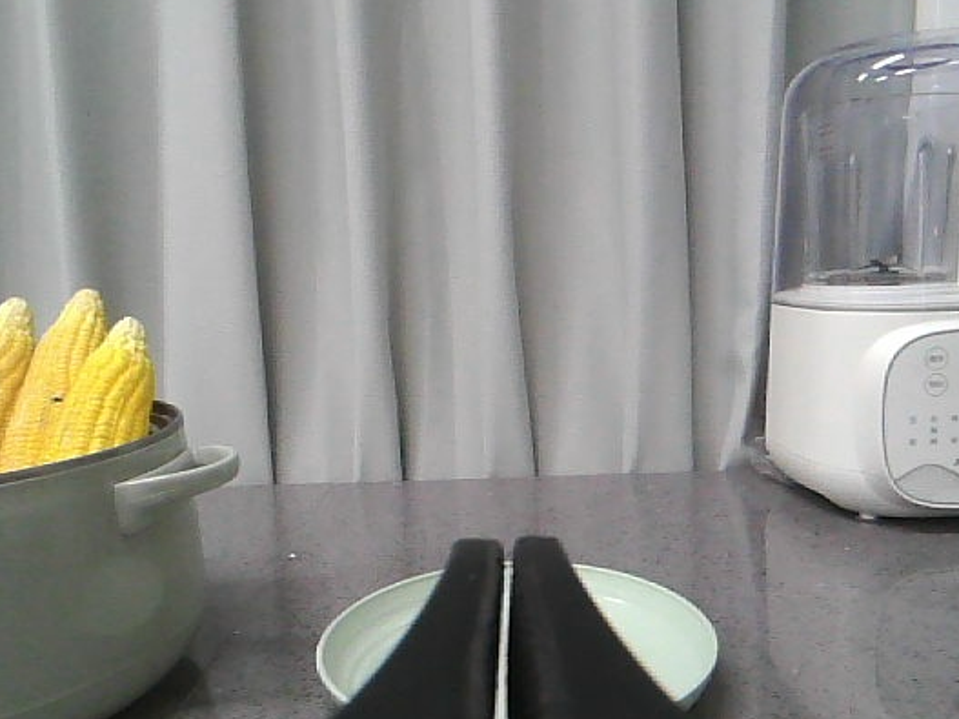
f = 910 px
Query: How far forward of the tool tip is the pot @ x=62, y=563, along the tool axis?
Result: 23.2 cm
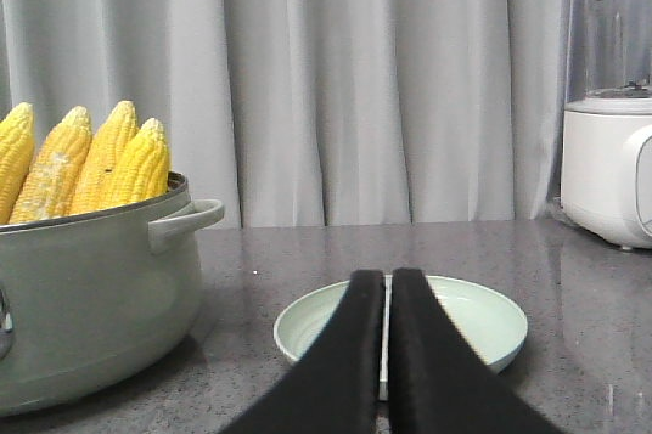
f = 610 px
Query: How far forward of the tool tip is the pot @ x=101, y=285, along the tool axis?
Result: 24.8 cm
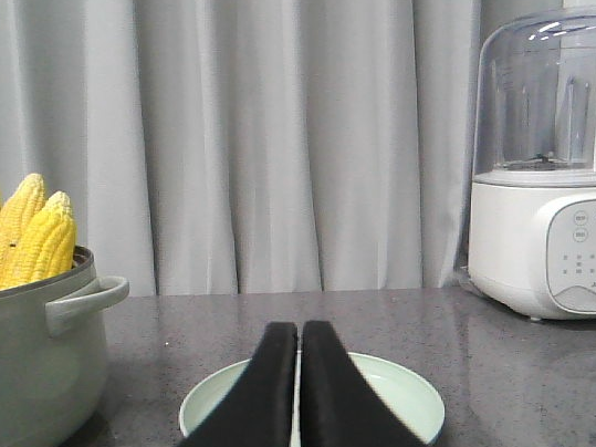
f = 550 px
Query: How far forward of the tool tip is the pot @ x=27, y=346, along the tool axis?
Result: 20.9 cm
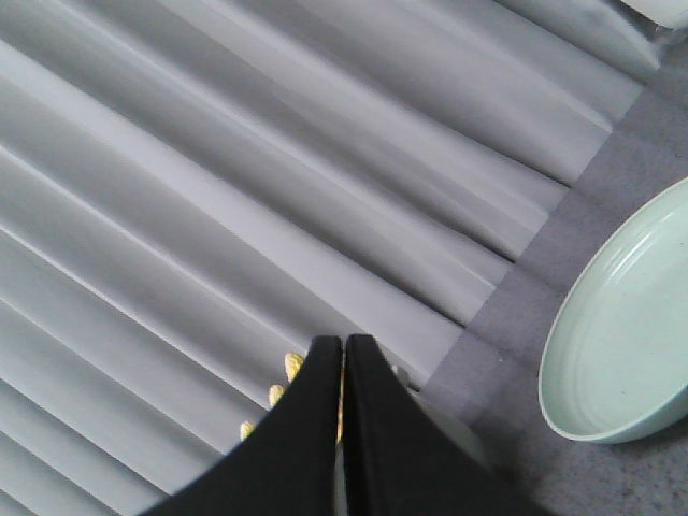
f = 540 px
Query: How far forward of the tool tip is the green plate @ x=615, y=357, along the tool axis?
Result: 21.8 cm
